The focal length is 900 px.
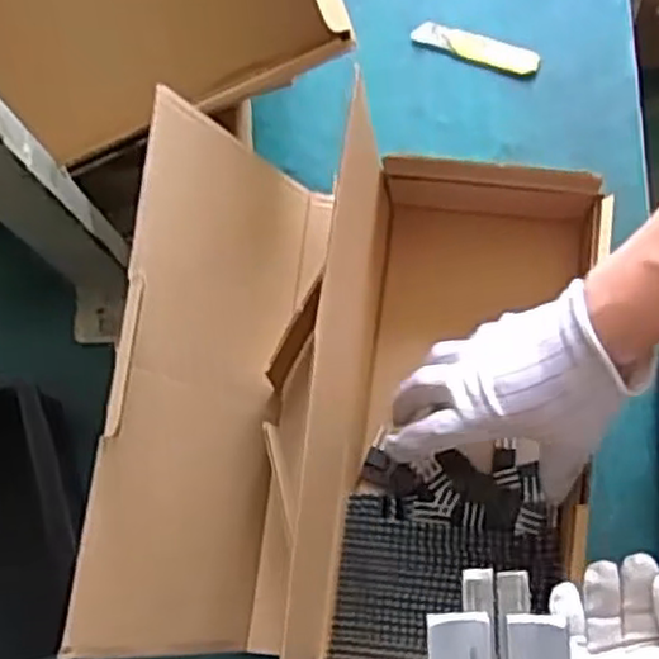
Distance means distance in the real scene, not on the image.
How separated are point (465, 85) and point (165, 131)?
30.3 cm

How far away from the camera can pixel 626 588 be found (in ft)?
1.56

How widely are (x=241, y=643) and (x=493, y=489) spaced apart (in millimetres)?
196

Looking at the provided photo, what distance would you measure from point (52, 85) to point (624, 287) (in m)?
0.50

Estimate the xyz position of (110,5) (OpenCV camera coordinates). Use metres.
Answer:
(-0.166, -0.246, 0.733)

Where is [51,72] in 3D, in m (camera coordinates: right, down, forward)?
(-0.216, -0.199, 0.749)

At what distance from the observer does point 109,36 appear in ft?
2.47

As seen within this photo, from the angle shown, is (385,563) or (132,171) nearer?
(385,563)

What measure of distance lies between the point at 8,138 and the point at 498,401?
0.32 metres

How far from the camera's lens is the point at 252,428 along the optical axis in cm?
60.3

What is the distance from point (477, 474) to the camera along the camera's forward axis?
60.5 centimetres

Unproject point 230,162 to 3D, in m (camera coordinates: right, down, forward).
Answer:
(-0.062, -0.105, 0.593)

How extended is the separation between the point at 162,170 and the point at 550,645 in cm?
35.2

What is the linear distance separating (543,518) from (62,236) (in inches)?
15.06

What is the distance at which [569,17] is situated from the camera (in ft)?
2.52

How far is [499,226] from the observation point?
0.65 m

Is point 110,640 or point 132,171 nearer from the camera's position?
point 110,640

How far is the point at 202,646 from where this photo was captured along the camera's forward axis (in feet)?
1.83

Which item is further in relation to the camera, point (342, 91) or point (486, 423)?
point (342, 91)

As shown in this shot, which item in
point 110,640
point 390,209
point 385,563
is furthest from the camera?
point 390,209

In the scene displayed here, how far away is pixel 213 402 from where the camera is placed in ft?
1.87

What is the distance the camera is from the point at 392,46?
30.13 inches

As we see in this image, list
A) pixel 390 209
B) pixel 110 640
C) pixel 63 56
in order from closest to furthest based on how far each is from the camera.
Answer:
1. pixel 110 640
2. pixel 390 209
3. pixel 63 56
